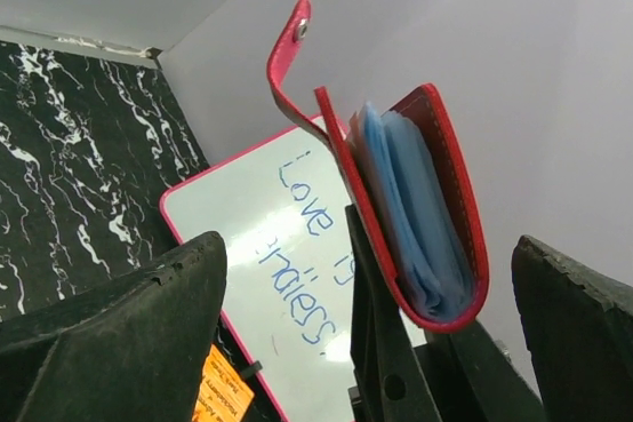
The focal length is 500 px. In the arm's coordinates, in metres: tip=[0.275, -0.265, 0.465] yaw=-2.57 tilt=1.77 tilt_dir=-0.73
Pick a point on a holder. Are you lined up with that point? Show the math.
Holder: at (456, 190)
Going straight down, the gripper lands at: (367, 241)
Offset right in the image ≈ 0.001 m
Offset up in the image ≈ -0.001 m
Image right, in the arm's axes = (cos(yaw), sin(yaw)) = (cos(-2.57), sin(-2.57)) = (-0.841, -0.541)
Image up, in the arm's axes = (-sin(yaw), cos(yaw)) = (0.541, -0.841)
Move = offset right × image right + offset up × image up = 0.001 × (-0.841, -0.541) + (-0.001) × (0.541, -0.841) = (-0.001, 0.000) m
New position = tip + move = (0.275, -0.265) + (-0.001, 0.000) = (0.274, -0.265) m
Distance to move = √((-0.001)² + 0.000²) = 0.001 m
Lined up (within 0.02 m)? 0.001 < 0.02, so yes
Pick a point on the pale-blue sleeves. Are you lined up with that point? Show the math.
Pale-blue sleeves: at (414, 205)
Going straight down, the gripper lands at: (367, 241)
Offset right in the image ≈ -0.003 m
Offset up in the image ≈ -0.001 m
Image right, in the arm's axes = (cos(yaw), sin(yaw)) = (cos(-2.57), sin(-2.57)) = (-0.841, -0.541)
Image up, in the arm's axes = (-sin(yaw), cos(yaw)) = (0.541, -0.841)
Move = offset right × image right + offset up × image up = -0.003 × (-0.841, -0.541) + (-0.001) × (0.541, -0.841) = (0.002, 0.002) m
New position = tip + move = (0.275, -0.265) + (0.002, 0.002) = (0.277, -0.263) m
Distance to move = √(0.002² + 0.002²) = 0.003 m
Lined up (within 0.02 m)? 0.003 < 0.02, so yes
